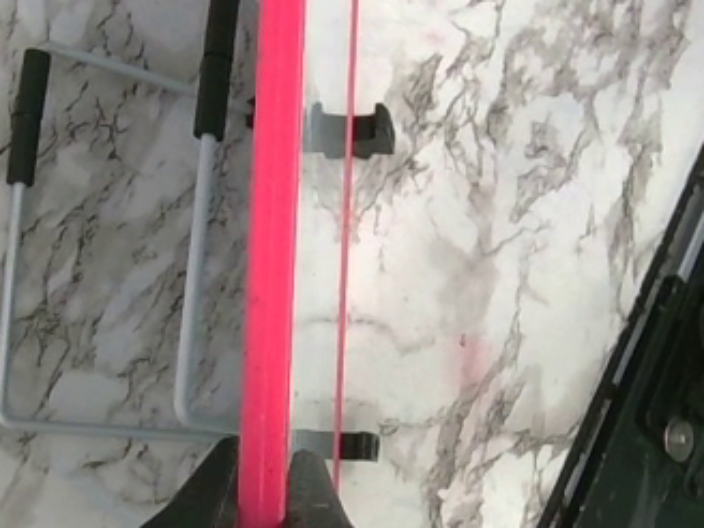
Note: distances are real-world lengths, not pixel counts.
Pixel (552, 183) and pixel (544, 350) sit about 10 centimetres from each other.
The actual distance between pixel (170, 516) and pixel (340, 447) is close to 29 centimetres.
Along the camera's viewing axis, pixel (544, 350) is 50 centimetres out.
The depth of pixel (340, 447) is 39 centimetres.
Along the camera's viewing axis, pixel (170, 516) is 10 centimetres out.
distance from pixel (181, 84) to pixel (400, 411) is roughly 19 centimetres
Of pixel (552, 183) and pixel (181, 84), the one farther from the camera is pixel (552, 183).
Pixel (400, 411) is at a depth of 43 centimetres.
